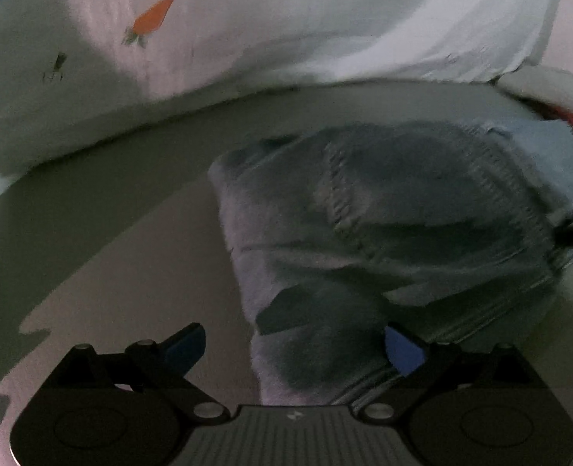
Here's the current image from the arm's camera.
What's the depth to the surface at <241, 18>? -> 27.8 cm
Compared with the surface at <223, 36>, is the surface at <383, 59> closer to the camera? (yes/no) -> no
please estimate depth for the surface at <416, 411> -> 5.4 cm
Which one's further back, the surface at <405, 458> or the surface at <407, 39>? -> the surface at <407, 39>
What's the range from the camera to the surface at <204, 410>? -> 5.8 cm
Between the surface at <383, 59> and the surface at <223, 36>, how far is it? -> 25.5 cm
